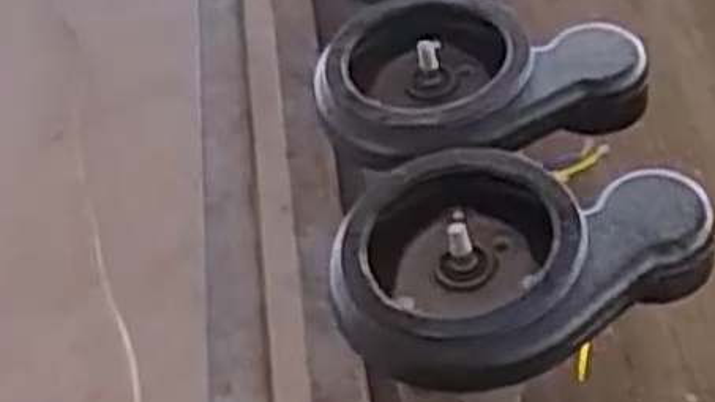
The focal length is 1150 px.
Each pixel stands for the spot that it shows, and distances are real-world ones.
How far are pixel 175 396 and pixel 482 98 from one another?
136.7 cm

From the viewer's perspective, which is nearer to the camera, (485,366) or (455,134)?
(485,366)

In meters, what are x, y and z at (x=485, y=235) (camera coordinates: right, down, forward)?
(0.061, 0.017, 0.547)

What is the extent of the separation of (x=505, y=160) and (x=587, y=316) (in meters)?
0.10

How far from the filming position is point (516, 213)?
563 mm

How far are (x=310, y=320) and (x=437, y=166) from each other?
0.20 meters

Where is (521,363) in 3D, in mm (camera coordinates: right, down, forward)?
(69, 68, 481)

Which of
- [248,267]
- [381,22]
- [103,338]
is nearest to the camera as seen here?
[381,22]

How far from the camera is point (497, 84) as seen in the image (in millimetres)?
579

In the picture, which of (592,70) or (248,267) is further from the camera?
(248,267)

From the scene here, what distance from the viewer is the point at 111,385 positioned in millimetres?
1645

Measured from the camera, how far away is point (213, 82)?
90.4cm

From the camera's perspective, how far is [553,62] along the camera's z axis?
1.935 feet

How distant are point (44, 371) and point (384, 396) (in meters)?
1.13

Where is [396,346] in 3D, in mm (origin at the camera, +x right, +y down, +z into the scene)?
(17, 61, 487)

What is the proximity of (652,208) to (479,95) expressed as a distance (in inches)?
4.51

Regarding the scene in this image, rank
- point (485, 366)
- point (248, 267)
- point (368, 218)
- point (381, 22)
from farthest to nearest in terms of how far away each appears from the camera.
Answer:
point (248, 267)
point (381, 22)
point (368, 218)
point (485, 366)

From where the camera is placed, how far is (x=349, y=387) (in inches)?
26.91

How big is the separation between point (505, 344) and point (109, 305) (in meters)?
1.32

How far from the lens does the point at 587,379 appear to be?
681mm

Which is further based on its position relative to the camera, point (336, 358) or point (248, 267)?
point (248, 267)

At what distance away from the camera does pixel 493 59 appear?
60.3cm

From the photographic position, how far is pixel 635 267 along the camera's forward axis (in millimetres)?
494
